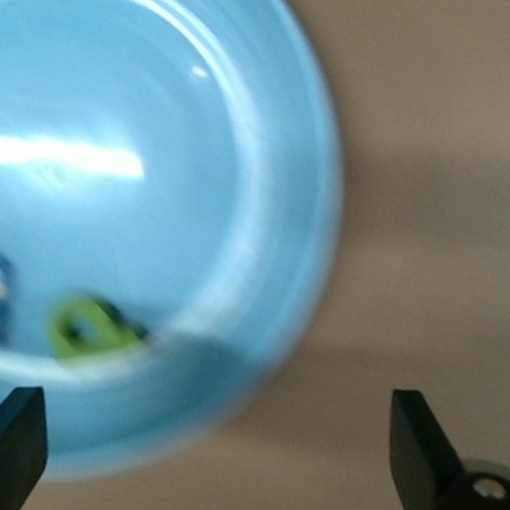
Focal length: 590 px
Q: If I want the fingers aimed exactly at the blue plate at (x=53, y=159), how do I shift them without going forward? [cm]
A: left 6.3 / up 7.2
